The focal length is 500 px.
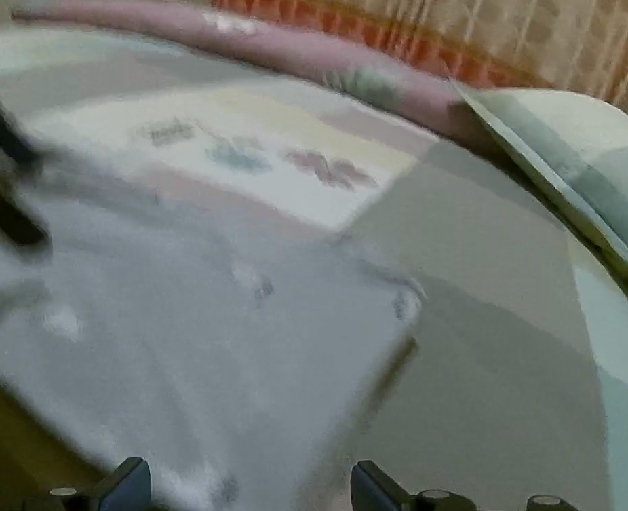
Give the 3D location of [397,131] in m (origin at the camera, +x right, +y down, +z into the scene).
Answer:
(0.149, -0.221, 0.871)

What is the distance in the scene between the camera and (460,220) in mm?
552

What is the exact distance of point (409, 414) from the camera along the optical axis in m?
0.24

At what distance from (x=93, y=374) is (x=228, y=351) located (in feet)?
0.22

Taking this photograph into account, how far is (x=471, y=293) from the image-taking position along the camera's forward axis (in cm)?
39.5

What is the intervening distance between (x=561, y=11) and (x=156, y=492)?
2.70m

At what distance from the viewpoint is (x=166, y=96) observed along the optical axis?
0.66 m

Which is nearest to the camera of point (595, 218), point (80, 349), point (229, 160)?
point (80, 349)

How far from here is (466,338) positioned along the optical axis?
1.079 ft

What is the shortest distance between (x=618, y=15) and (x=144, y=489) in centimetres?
278.6

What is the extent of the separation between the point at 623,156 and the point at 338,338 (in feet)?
2.17

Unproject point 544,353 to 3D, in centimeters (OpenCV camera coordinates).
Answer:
(17.6, 6.6, 34.9)

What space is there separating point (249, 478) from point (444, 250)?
0.33m

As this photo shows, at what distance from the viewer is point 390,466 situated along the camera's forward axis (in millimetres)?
208

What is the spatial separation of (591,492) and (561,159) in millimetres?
644

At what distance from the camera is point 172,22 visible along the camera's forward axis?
112.9 centimetres

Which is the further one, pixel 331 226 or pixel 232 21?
pixel 232 21

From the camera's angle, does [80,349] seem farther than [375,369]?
No

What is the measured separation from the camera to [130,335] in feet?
0.73

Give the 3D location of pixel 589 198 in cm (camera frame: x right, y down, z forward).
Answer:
(41.3, -10.2, 67.8)

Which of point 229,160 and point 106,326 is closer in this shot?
point 106,326

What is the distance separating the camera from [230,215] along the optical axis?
1.258 ft

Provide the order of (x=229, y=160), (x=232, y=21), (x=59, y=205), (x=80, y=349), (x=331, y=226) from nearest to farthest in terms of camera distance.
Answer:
(x=80, y=349)
(x=59, y=205)
(x=331, y=226)
(x=229, y=160)
(x=232, y=21)
